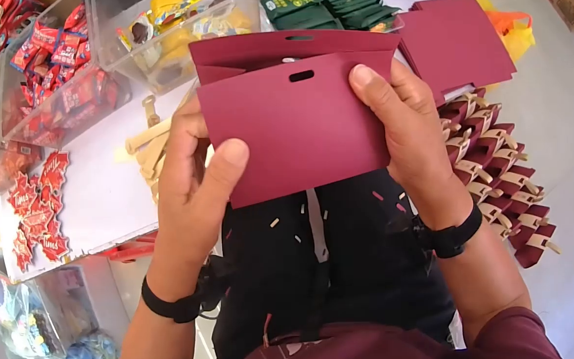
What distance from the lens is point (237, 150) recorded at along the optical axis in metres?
0.214

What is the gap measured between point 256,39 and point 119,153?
0.392 metres

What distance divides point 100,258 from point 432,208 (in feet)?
3.272

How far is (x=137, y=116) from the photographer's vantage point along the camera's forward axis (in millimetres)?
480

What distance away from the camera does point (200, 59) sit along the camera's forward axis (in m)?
0.197

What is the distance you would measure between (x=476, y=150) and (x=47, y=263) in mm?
1180

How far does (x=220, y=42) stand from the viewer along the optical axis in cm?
18.9

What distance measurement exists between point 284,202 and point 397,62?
0.319m

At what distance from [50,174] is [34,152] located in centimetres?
6.5

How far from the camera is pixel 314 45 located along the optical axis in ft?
0.667

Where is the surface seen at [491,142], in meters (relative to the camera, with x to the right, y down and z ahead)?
(0.660, -0.106, 0.797)

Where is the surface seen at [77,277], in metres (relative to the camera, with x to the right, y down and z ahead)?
(-0.646, 0.323, 0.742)

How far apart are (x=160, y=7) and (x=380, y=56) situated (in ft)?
1.496

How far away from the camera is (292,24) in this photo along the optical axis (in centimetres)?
41.0

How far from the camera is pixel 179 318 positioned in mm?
266

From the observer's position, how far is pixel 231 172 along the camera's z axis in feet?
0.709

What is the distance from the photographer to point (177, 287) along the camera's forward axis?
0.814 ft

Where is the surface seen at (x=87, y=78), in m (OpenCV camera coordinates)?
(-0.336, -0.169, 0.406)
